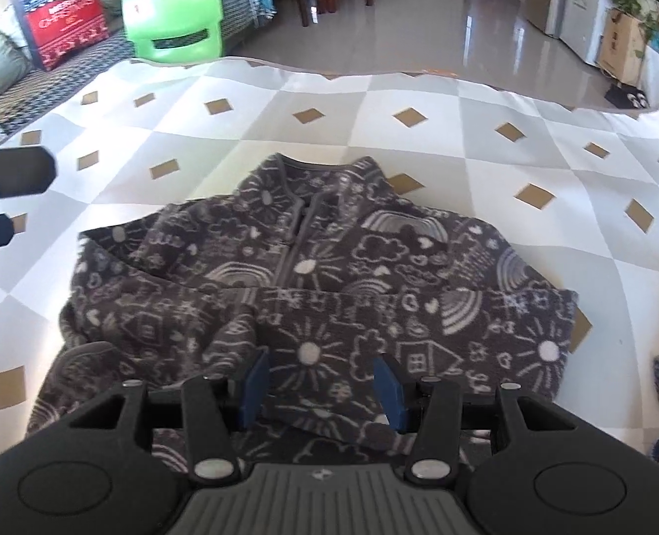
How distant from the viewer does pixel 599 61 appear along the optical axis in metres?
1.362

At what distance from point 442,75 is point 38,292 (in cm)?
77.7

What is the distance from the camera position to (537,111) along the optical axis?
582 mm

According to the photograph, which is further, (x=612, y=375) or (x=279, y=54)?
(x=279, y=54)

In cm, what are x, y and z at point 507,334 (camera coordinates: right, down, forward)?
(13.6, 5.0, 25.5)

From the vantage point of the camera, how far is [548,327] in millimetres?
247

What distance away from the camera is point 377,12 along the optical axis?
2.009 m

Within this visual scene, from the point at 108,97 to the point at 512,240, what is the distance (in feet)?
2.693

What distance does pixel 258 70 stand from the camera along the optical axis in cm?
69.6

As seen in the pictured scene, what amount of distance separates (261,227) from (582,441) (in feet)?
1.085

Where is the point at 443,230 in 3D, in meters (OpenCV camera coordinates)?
(0.109, -0.035, 0.339)

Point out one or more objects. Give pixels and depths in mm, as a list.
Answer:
- dark grey fleece jacket [318, 277]: 313 mm
- checked tablecloth [466, 138]: 514 mm
- green plastic chair [174, 15]: 691 mm

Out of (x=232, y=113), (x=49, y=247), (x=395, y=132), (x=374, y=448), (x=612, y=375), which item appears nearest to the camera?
(x=374, y=448)

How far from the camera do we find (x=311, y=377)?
252 mm

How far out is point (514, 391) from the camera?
0.083 meters

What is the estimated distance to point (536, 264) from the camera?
320 mm

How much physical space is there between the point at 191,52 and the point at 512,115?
0.748 metres

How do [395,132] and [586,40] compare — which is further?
[586,40]
